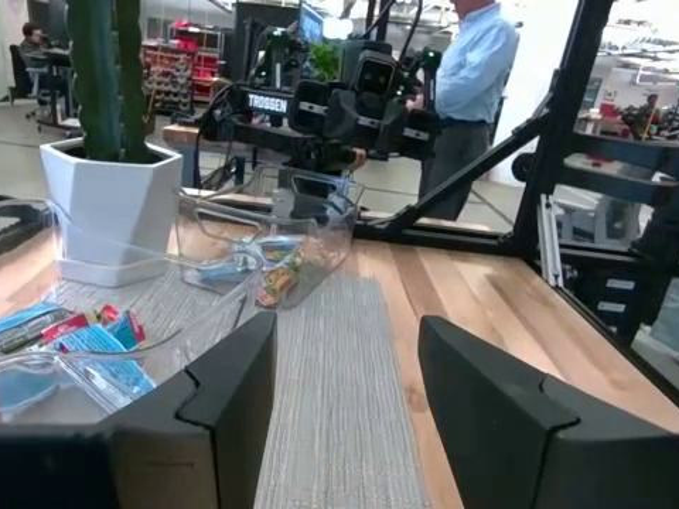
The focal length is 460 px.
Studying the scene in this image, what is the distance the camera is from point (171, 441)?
42mm

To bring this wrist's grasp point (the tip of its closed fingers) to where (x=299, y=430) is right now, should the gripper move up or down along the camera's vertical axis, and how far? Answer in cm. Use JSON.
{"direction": "down", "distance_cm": 11.0}

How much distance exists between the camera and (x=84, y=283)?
0.491 meters

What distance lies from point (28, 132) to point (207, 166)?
4247 millimetres

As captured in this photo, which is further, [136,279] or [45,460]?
[136,279]

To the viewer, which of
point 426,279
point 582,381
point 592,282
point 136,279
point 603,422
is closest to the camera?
point 603,422

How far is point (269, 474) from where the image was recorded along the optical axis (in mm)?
295

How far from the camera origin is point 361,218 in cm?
82.4

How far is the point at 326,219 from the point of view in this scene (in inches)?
28.23

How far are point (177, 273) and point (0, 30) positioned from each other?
6.511 m

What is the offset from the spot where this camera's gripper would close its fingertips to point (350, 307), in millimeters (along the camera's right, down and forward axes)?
(7, 41, 422)

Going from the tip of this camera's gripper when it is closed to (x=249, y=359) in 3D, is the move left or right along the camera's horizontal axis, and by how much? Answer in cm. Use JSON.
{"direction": "left", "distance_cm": 1.9}

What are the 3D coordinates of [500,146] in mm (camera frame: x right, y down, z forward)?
(252, -170, 735)

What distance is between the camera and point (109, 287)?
48.9 centimetres

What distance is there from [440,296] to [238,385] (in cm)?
55.3

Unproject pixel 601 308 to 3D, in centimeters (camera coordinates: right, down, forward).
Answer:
(46.1, 9.6, 82.6)

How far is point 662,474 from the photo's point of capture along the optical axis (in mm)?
46

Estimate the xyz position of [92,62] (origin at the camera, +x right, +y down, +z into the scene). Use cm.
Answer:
(-24.1, -18.7, 43.2)

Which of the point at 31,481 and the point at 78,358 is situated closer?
the point at 31,481

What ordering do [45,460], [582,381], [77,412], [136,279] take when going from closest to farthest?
[45,460] < [77,412] < [582,381] < [136,279]

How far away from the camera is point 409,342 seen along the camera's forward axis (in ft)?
1.572

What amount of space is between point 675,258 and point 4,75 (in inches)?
267.66

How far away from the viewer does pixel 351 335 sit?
47.4cm

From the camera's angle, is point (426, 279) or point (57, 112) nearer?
point (426, 279)

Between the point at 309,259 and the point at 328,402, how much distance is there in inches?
9.87

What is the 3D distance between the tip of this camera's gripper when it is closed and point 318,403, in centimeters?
27.8
